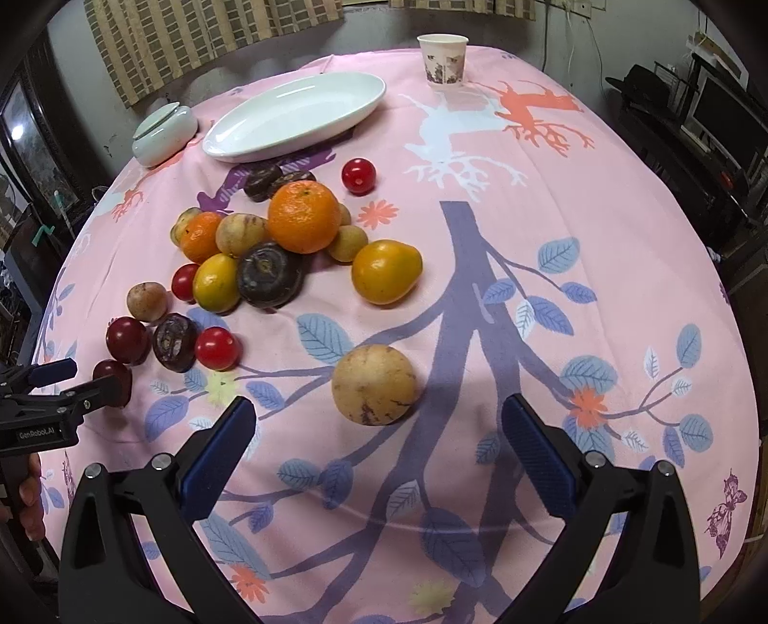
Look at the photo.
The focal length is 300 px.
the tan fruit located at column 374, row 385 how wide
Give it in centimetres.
Roughly 4.3 centimetres.
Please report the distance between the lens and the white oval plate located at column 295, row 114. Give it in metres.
Roughly 0.341 metres.
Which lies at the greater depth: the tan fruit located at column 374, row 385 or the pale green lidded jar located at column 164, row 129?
The pale green lidded jar.
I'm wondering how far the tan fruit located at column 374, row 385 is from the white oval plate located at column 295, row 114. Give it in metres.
Roughly 0.399 metres.
